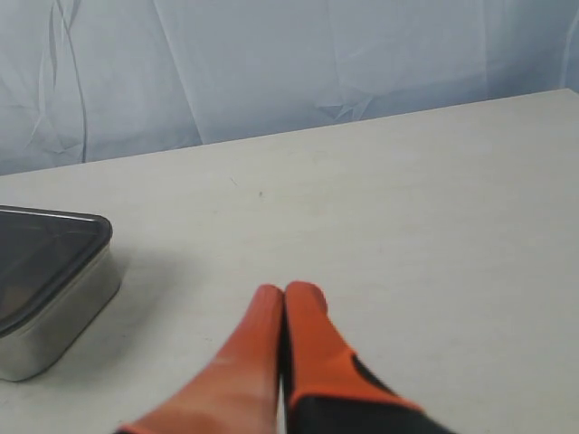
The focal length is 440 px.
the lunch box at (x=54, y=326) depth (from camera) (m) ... 0.349
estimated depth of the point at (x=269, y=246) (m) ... 0.443
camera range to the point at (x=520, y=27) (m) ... 0.641
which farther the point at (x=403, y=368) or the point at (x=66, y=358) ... point at (x=66, y=358)
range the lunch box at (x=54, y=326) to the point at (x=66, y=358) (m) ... 0.034
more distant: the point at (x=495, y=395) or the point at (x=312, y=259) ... point at (x=312, y=259)
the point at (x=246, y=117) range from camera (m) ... 0.736
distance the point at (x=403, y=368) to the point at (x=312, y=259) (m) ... 0.138
